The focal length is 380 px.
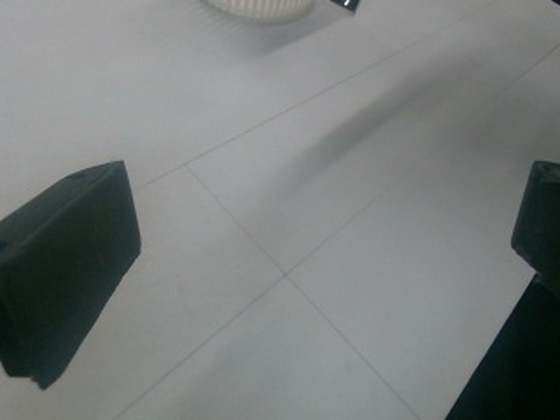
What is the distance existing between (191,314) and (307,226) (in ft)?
0.274

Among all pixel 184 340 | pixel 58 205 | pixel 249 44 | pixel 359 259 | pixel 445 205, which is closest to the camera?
pixel 58 205

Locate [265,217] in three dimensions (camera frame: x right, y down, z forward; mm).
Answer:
(-9, 5, 229)

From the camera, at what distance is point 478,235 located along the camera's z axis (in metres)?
0.253

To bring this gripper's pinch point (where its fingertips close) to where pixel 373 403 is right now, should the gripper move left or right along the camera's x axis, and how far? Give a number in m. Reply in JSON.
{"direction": "right", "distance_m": 0.036}

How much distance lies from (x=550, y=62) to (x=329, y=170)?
329 millimetres

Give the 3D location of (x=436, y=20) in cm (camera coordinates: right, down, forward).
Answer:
(16.8, -20.3, 39.6)

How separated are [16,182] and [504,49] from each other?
0.453 metres

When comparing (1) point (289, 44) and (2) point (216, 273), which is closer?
(2) point (216, 273)

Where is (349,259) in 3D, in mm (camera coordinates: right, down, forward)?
(41, 30, 224)

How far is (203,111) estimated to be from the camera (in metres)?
0.264

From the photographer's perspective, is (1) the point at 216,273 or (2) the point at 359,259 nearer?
(1) the point at 216,273

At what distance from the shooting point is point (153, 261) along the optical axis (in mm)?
202

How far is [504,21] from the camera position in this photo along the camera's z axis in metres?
0.427

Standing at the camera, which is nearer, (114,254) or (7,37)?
(114,254)

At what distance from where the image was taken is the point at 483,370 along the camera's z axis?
204mm

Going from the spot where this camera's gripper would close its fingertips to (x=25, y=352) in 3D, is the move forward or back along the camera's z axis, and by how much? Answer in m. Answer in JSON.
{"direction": "back", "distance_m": 0.048}

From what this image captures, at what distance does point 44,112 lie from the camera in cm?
23.8

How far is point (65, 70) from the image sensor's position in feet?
0.850

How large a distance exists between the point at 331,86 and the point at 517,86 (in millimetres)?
202

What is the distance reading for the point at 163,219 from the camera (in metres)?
0.216

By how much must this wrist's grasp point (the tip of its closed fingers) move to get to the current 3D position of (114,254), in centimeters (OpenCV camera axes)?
(-4.5, 1.4, -2.8)

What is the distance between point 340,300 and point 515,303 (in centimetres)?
11.7

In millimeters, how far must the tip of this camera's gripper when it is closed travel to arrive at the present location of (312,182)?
143

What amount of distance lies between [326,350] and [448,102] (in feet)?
0.807

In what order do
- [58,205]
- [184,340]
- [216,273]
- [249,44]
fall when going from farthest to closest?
[249,44] → [216,273] → [184,340] → [58,205]

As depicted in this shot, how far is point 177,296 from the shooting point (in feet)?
0.640
